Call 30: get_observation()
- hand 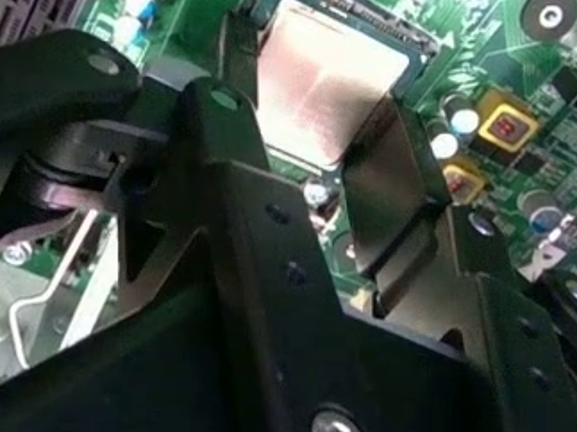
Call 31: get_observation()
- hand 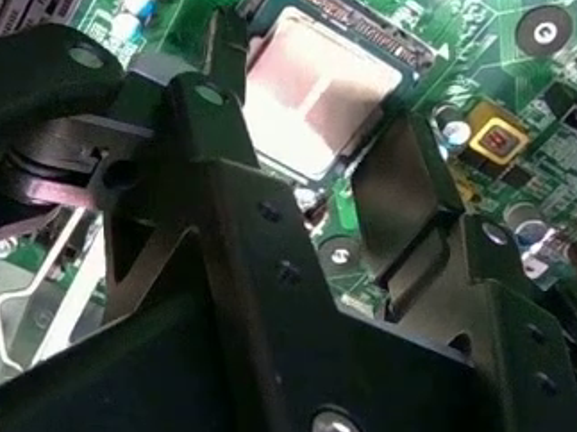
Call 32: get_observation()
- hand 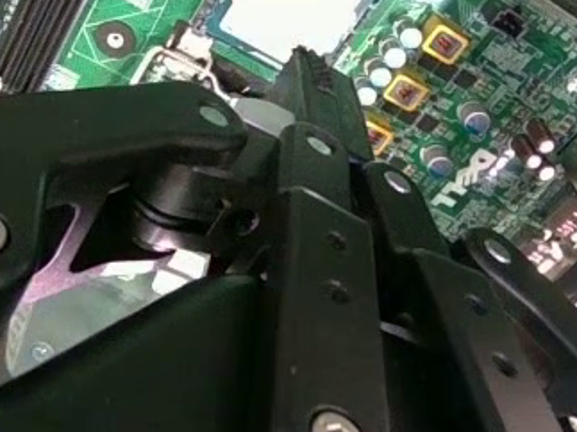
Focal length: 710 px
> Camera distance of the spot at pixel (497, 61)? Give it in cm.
21.3 cm
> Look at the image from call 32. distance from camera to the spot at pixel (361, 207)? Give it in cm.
12.4 cm
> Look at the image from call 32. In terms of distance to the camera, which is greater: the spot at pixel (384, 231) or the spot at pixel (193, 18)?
The spot at pixel (193, 18)
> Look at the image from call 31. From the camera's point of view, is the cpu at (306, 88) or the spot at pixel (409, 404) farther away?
The cpu at (306, 88)
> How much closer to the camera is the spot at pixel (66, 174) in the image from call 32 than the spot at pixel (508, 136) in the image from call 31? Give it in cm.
6.9 cm
